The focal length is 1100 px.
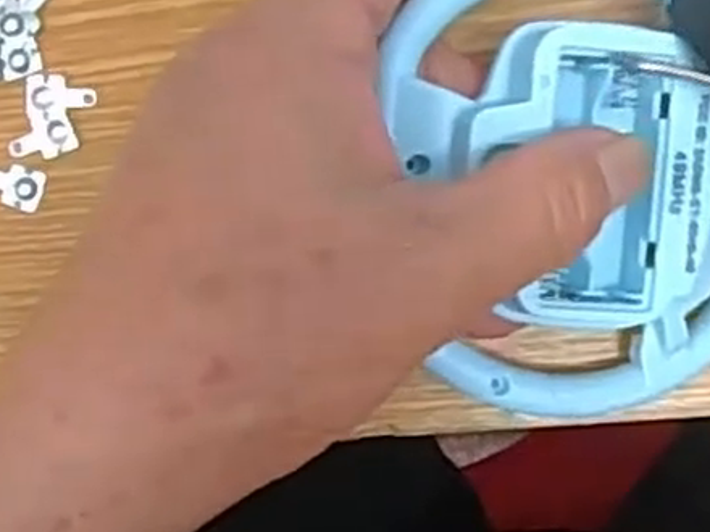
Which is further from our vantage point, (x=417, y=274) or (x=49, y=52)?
(x=49, y=52)

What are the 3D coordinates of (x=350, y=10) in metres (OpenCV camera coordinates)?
(-0.001, -0.047, 0.203)

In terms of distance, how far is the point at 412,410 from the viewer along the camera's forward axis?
0.862 ft

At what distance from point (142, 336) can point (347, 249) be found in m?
0.04

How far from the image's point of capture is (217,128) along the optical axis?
188 mm

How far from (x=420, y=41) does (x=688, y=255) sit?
0.233 ft

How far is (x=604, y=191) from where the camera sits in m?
0.21

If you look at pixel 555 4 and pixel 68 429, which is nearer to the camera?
pixel 68 429

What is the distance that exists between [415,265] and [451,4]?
0.07 meters

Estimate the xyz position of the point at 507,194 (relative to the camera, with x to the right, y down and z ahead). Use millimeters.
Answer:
(27, -13, 200)

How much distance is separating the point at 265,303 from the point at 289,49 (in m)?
0.05

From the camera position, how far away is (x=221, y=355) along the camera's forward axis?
17.3 cm

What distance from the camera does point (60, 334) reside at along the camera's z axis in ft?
0.59

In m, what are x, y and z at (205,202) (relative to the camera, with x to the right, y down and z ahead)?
(-0.025, -0.011, 0.182)

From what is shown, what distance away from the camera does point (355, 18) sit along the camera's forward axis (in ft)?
0.67

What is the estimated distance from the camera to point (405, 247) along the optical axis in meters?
0.19

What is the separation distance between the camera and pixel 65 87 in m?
0.26

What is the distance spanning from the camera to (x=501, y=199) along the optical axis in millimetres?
199

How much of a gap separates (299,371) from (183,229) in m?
0.03

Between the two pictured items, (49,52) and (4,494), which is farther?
(49,52)

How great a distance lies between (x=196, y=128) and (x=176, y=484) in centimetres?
6.1
